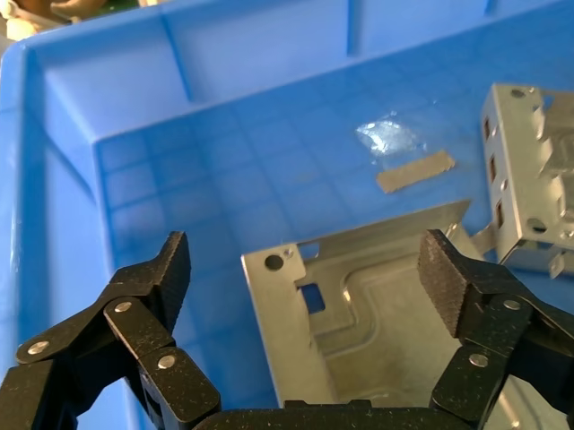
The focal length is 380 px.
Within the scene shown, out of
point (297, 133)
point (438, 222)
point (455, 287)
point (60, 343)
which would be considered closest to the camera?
point (60, 343)

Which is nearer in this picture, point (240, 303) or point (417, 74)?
point (240, 303)

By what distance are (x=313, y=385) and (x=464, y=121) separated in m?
0.22

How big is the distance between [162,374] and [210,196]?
0.18 m

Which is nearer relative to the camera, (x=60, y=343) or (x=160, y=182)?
(x=60, y=343)

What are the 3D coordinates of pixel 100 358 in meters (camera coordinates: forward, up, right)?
(0.102, -0.039, -0.051)

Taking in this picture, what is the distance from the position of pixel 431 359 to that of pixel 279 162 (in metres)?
0.15

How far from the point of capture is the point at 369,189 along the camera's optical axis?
25.3 centimetres

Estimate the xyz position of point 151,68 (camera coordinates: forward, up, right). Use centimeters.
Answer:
(26.4, 10.2, -9.5)

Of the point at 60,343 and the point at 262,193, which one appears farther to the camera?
the point at 262,193

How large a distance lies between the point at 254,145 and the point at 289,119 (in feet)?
0.12

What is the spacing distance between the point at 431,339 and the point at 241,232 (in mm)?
121

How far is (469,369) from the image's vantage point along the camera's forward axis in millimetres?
85

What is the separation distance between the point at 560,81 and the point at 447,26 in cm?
9.2

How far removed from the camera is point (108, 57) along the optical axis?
0.25 meters

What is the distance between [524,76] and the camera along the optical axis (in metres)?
0.30

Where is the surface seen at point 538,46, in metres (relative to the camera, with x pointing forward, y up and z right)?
(0.315, 0.132, 0.195)

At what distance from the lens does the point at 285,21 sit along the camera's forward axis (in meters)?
0.27

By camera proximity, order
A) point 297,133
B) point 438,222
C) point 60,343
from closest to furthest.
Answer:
point 60,343, point 438,222, point 297,133

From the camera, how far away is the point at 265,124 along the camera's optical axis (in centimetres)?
28.8

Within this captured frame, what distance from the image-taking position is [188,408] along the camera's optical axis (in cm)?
7.6

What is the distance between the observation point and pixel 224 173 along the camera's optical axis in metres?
0.27

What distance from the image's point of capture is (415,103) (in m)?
0.29
